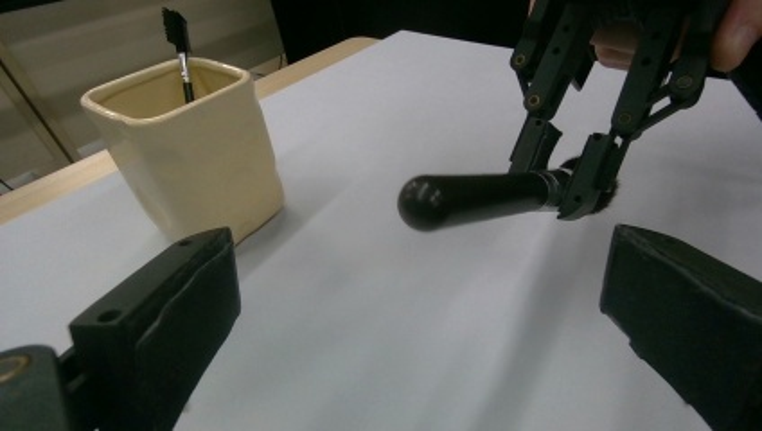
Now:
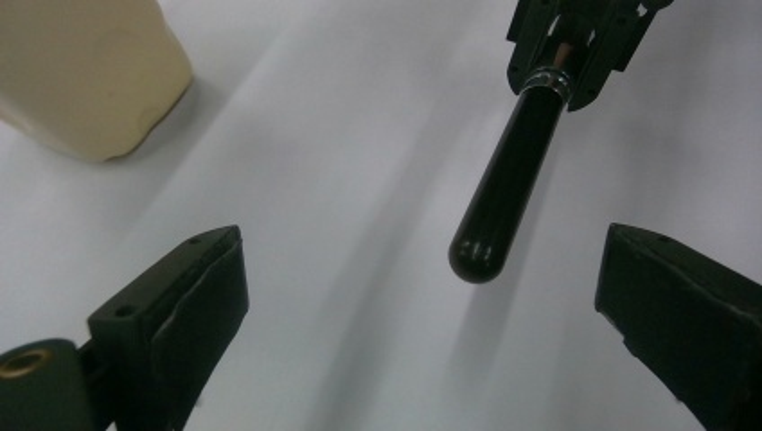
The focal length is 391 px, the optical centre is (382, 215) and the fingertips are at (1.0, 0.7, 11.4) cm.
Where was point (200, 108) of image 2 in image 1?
[283, 227]
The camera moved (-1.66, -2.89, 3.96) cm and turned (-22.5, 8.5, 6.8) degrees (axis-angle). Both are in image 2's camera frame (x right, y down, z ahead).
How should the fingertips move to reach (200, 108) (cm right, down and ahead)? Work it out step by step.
Match in image 1: (283, 227)
Lens distortion: small
Corrected for the turn = (283, 227) rotated by (22.5, -8.5, -6.8) degrees = (202, 81)
Disparity in y = 81 - 108 = -27 px
Pixels from centre = 81 - 215 = -134 px
Depth = (focal length * move down - pixels from centre * move ahead) / disparity = (391 * (-2.89) - (-134) * 3.96) / (-27) = (-1129.99 - (-530.64)) / (-27) = -599.35 / (-27) = 22.2 cm
Right of the camera = (x - centre x) * depth / focal length = (200 - 382) * 22.2 / 391 = -10.3 cm
Down from the camera = (y - centre y) * depth / focal length = (108 - 215) * 22.2 / 391 = -6.1 cm
From the fingertips = (right, down, depth) - fingertips = (-10.3, -6.1, 22.2) - (1.0, 0.7, 11.4) = (-11.3, -6.8, 10.8) cm
If I closed now, would that point be between the fingertips? no
